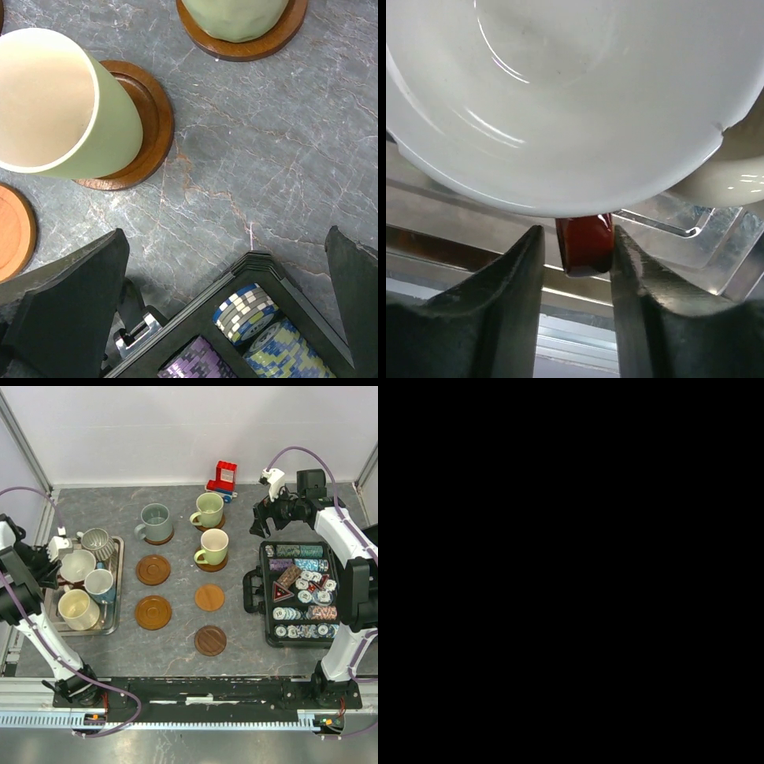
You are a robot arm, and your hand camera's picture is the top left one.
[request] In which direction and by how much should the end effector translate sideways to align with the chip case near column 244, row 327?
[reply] About 11 mm right.
